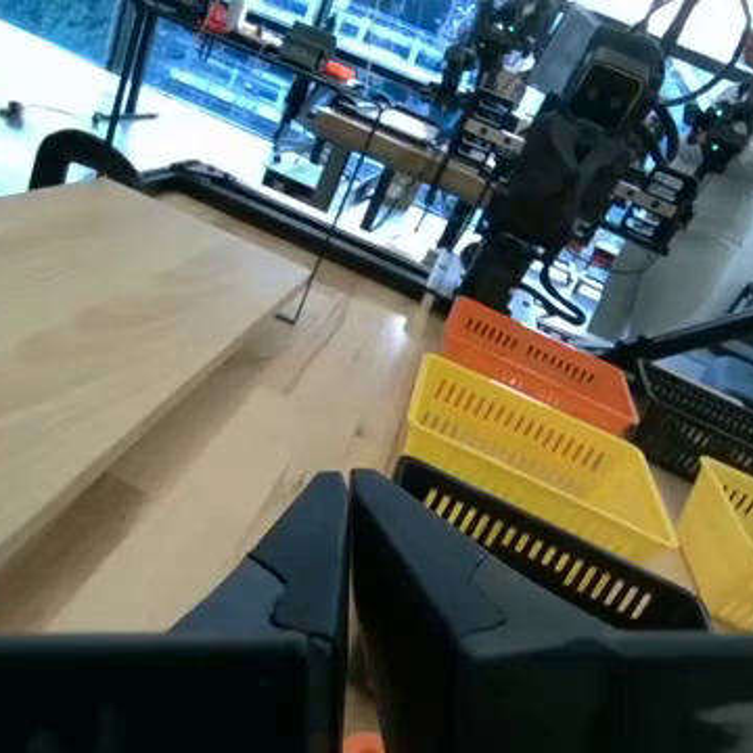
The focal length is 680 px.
The yellow basket at (595, 484) lies roughly 15.4 inches from the fingertips.
